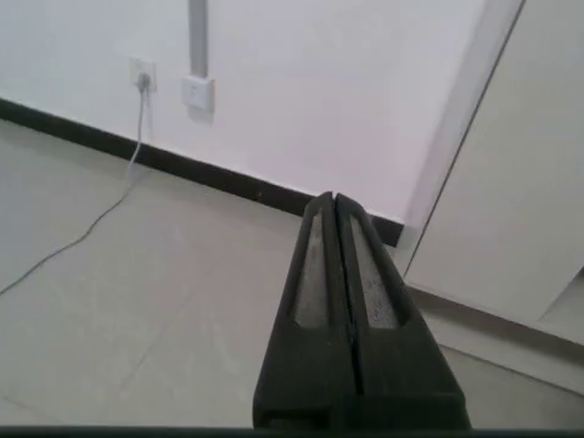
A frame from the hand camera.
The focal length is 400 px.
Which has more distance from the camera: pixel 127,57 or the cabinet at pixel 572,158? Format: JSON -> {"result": "pixel 127,57"}
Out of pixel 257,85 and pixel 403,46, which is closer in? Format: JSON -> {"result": "pixel 403,46"}
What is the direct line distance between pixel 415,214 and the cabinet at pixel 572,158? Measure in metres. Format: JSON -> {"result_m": 0.299}
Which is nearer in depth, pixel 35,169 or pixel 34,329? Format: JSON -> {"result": "pixel 34,329"}
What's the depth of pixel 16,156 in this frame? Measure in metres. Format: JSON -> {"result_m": 1.164}
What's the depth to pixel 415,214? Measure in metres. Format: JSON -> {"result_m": 0.793}
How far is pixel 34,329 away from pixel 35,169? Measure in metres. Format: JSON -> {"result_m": 0.545}
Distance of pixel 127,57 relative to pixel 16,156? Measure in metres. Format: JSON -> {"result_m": 0.464}
